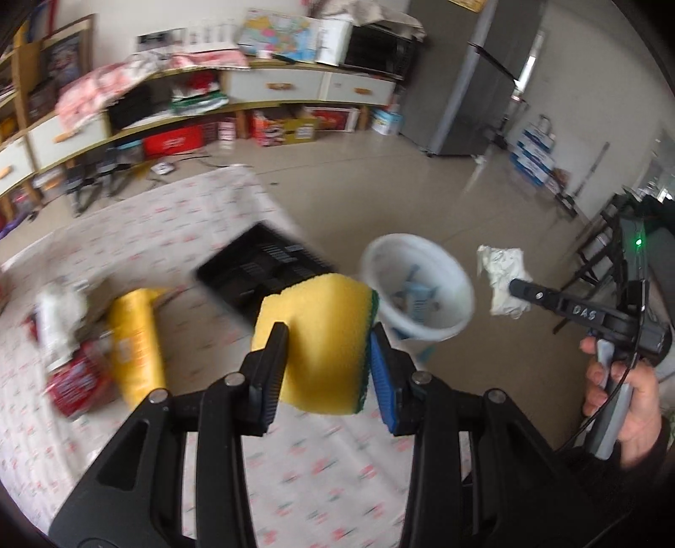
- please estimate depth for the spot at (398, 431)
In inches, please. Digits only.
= 2.4
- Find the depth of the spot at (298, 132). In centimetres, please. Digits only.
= 114.9
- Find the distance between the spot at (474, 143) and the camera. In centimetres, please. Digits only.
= 158.0
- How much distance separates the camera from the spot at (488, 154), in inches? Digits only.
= 81.6
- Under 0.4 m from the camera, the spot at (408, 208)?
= no
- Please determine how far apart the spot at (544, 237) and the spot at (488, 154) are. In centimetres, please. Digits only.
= 125.3
